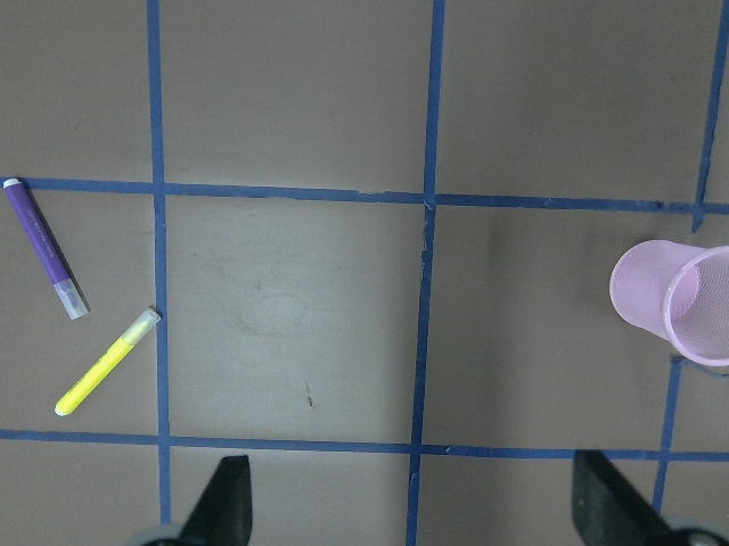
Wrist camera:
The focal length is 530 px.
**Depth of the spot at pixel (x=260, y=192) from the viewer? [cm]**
Around 47.0 cm.

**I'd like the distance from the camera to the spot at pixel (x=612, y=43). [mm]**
Roughly 450 mm.

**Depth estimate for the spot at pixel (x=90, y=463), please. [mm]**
It's roughly 511 mm from the lens.

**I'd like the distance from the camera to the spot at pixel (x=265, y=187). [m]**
Around 0.470 m.

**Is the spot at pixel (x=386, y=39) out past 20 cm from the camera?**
Yes

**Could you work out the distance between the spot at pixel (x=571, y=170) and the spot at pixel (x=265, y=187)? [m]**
That's roughly 0.271 m.

